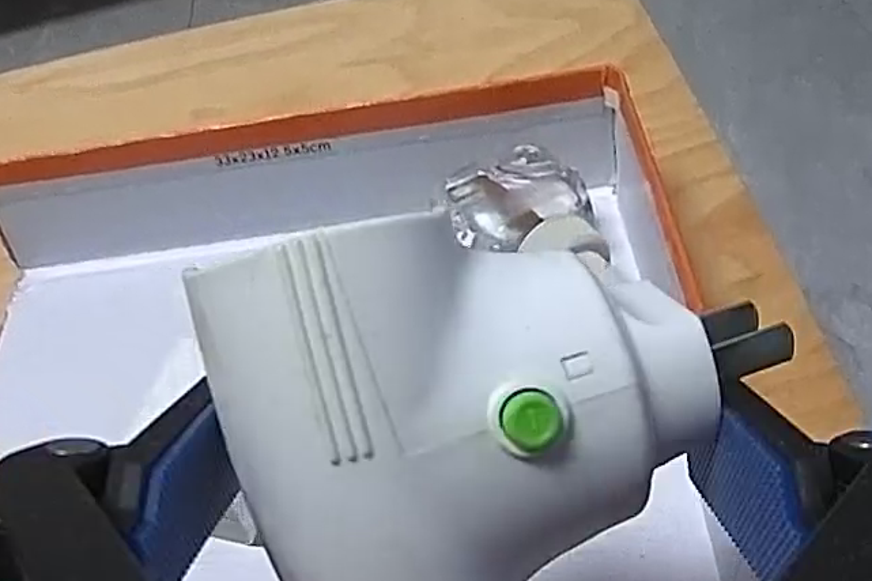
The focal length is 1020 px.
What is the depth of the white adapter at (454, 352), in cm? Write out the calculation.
True size: about 4.2 cm
Opposite edges: (409, 215), (529, 576)
Apparent size = sqrt((529 - 409)^2 + (576 - 215)^2) = 380 px
Depth = focal length * true size / apparent size = 1020 * 4.2 / 380 = 11.3 cm
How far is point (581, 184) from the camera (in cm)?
31.0
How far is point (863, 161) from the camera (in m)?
0.89
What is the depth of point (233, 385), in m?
0.10
